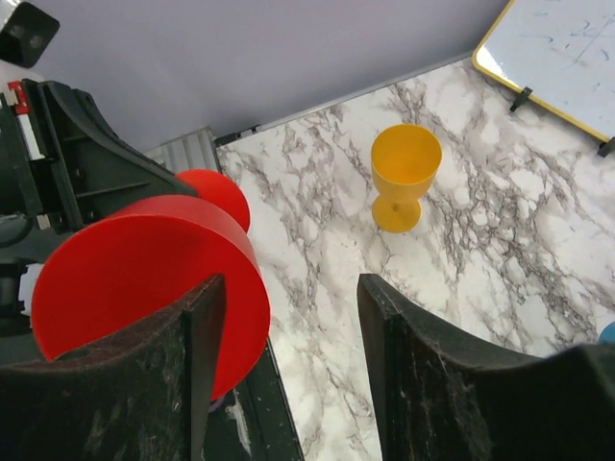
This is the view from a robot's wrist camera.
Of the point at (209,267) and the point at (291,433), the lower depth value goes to the point at (209,267).
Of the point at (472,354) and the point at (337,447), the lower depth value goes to the point at (472,354).
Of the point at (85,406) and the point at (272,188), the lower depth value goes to the point at (85,406).
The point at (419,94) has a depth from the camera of 66.6 cm.
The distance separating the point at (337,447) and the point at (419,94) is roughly 57.5 cm.
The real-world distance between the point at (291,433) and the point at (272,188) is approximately 37.0 cm.
